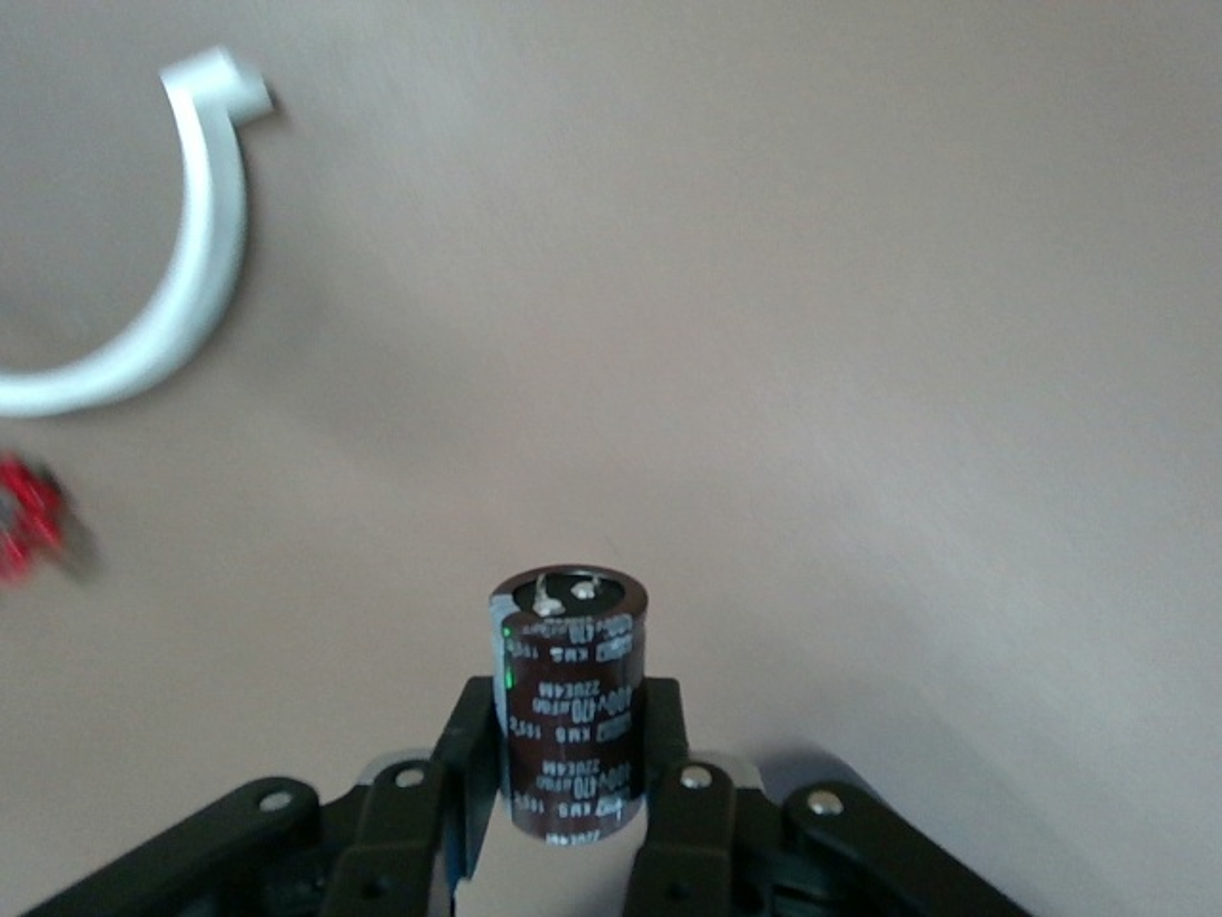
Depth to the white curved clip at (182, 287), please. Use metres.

0.263 m.

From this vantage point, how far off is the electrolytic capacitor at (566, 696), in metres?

0.135 m.

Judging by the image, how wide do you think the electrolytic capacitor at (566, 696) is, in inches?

1.1 in.

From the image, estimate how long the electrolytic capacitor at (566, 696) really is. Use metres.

0.053 m.

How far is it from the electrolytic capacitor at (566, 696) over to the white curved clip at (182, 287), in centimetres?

22.1 cm.

